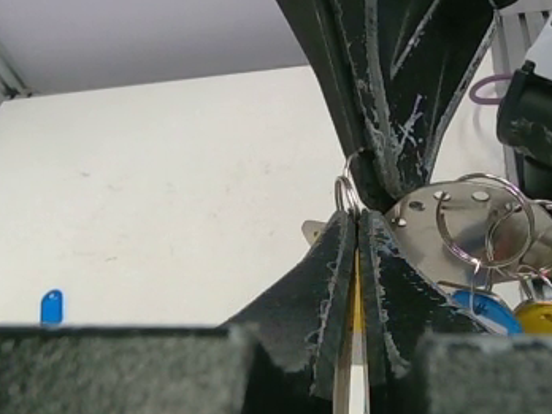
- Pick the nearer of the spot at pixel 349,102 and the spot at pixel 130,81. Use a full sentence.
- The spot at pixel 349,102 and the spot at pixel 130,81 differ in depth, and the closer of them is the spot at pixel 349,102.
- Kindly provide the distance between the spot at pixel 349,102 and the spot at pixel 130,81. Measure in inches. Use a full sentence.
- The spot at pixel 349,102 and the spot at pixel 130,81 sit about 33.4in from each other.
- What depth would a depth sensor at the camera report for the spot at pixel 392,248? Measure in inches. Use a full sentence.
- The spot at pixel 392,248 lies at roughly 4.6in from the camera.
- For this image, determine the depth of the spot at pixel 414,115. Measure in inches. Use a full sentence.
- The spot at pixel 414,115 lies at roughly 6.6in from the camera.
- In this picture, how far from the camera is the spot at pixel 34,167? Measure in inches. Use a full sentence.
- The camera is separated from the spot at pixel 34,167 by 32.8in.
